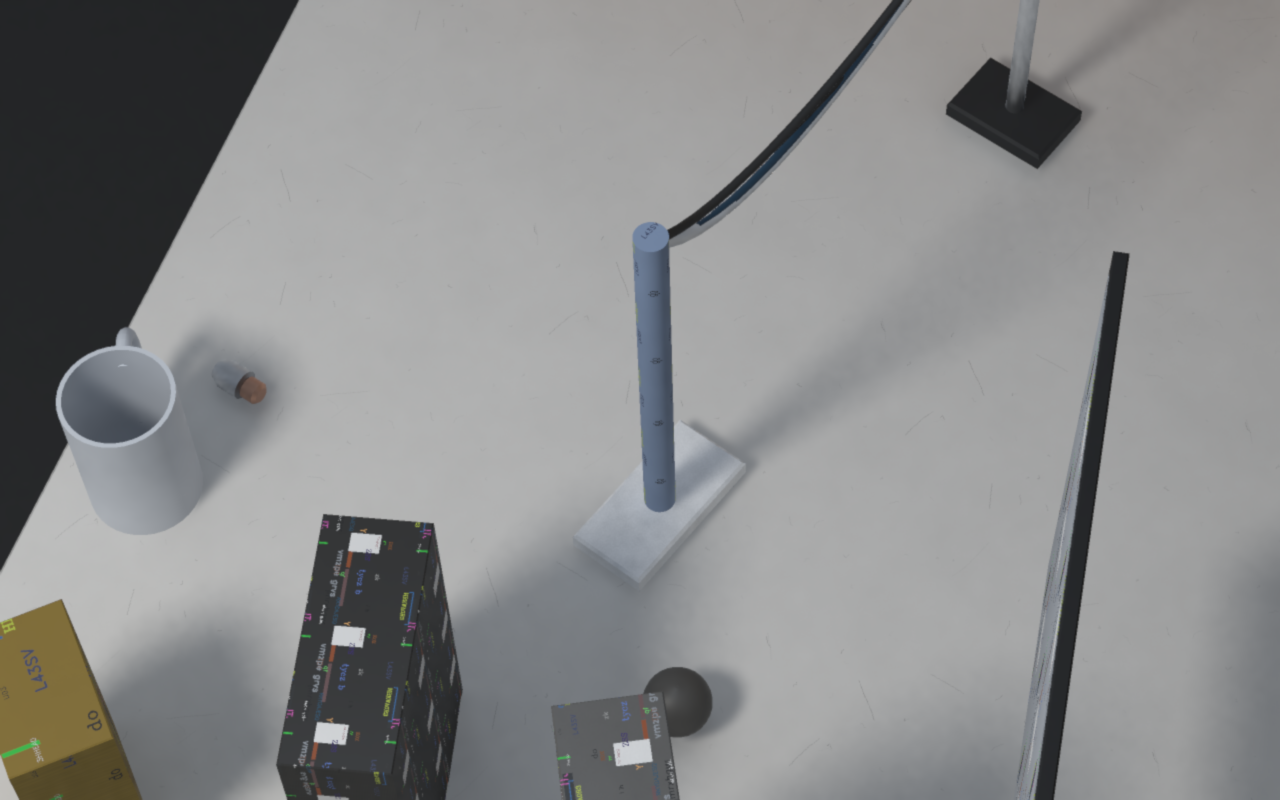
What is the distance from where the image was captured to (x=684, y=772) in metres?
1.749

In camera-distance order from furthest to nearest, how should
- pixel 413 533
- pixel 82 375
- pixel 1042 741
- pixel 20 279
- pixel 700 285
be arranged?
pixel 20 279 > pixel 700 285 > pixel 82 375 > pixel 413 533 > pixel 1042 741

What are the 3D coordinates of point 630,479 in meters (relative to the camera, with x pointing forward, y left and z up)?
(1.840, 0.006, -0.051)

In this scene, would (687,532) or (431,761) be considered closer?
(431,761)

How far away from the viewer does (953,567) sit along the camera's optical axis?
1818 mm

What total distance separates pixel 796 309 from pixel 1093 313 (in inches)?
7.75

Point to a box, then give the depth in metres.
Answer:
(373, 669), 1.553 metres

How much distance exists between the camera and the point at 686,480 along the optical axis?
6.031ft

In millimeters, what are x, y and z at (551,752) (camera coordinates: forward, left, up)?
(1758, 54, -215)

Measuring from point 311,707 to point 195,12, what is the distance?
1446mm

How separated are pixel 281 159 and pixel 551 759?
494 millimetres

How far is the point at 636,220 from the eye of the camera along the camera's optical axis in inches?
77.28

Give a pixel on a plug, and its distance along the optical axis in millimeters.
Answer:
(238, 381), 1879 millimeters

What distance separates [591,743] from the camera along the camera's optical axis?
1456 mm

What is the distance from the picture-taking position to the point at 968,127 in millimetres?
1994

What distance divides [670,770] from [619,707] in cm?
4.3

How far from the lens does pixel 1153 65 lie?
202.2cm

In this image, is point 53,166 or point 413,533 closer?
point 413,533

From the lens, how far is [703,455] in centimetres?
184.8
